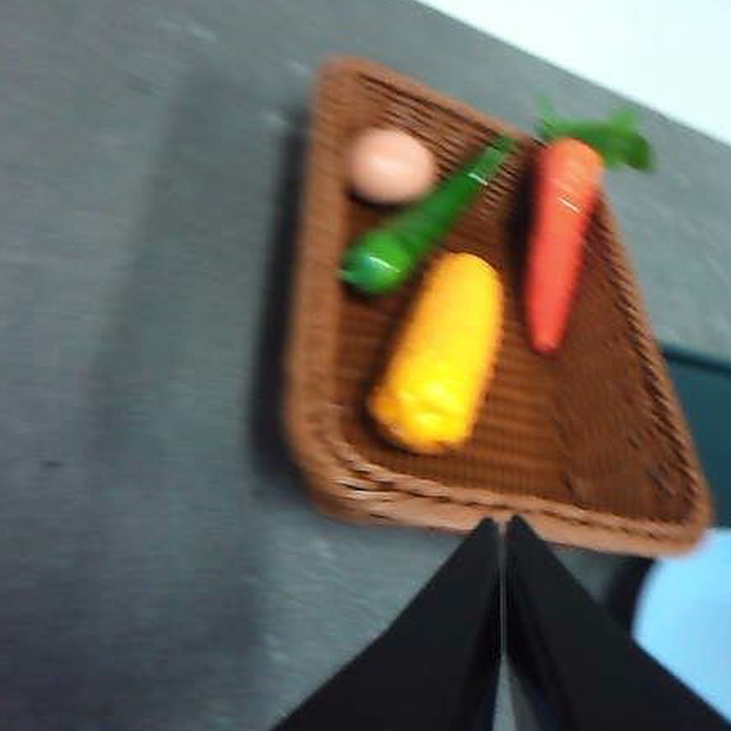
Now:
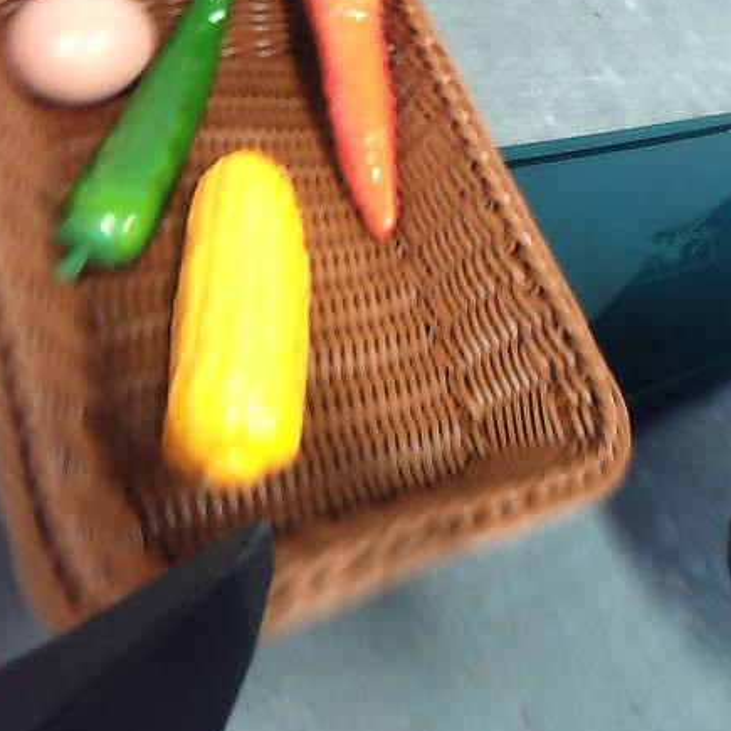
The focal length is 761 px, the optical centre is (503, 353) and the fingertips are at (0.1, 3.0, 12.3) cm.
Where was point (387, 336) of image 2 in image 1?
[524, 416]
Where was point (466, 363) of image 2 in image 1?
[580, 452]
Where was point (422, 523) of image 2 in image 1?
[542, 507]
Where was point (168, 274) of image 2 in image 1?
[389, 317]
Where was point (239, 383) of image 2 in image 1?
[443, 371]
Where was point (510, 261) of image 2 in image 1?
[640, 387]
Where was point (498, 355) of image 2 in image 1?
[610, 449]
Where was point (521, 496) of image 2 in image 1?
[618, 524]
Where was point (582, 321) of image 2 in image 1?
[689, 437]
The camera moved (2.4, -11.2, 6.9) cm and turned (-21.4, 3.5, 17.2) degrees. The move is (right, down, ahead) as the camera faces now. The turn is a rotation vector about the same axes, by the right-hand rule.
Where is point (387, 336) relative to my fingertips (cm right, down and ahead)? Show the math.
Same point in image 1: (524, 416)
Lens distortion: small
Corrected for the turn = (524, 416) rotated by (21.4, -3.5, -17.2) degrees = (452, 127)
Parallax in y = 127 - 336 = -209 px
Pixels from centre = 127 - 353 = -226 px
Depth = (focal length * move down - pixels from centre * move ahead) / parallax = (761 * (-11.2) - (-226) * 6.9) / (-209) = (-8523.2 - (-1559.4)) / (-209) = -6963.8 / (-209) = 33.3 cm
Right of the camera = (x - centre x) * depth / focal length = (387 - 503) * 33.3 / 761 = -5.1 cm
Down from the camera = (y - centre y) * depth / focal length = (336 - 353) * 33.3 / 761 = -0.7 cm
From the fingertips = (right, down, depth) - fingertips = (-5.1, -0.7, 33.3) - (0.1, 3.0, 12.3) = (-5.2, -3.7, 21.0) cm
Would the fingertips close on that exact spot? no
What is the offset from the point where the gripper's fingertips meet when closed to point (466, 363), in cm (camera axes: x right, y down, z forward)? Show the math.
Same point in image 1: (580, 452)
Lens distortion: small
Corrected for the turn = (580, 452) rotated by (21.4, -3.5, -17.2) degrees = (518, 147)
Parallax in y = 147 - 363 = -216 px
Pixels from centre = 147 - 353 = -206 px
Depth = (focal length * move down - pixels from centre * move ahead) / parallax = (761 * (-11.2) - (-206) * 6.9) / (-216) = (-8523.2 - (-1421.4)) / (-216) = -7101.8 / (-216) = 32.9 cm
Right of the camera = (x - centre x) * depth / focal length = (466 - 503) * 32.9 / 761 = -1.6 cm
Down from the camera = (y - centre y) * depth / focal length = (363 - 353) * 32.9 / 761 = 0.4 cm
From the fingertips = (right, down, depth) - fingertips = (-1.6, 0.4, 32.9) - (0.1, 3.0, 12.3) = (-1.7, -2.6, 20.6) cm
Would the fingertips close on that exact spot? no
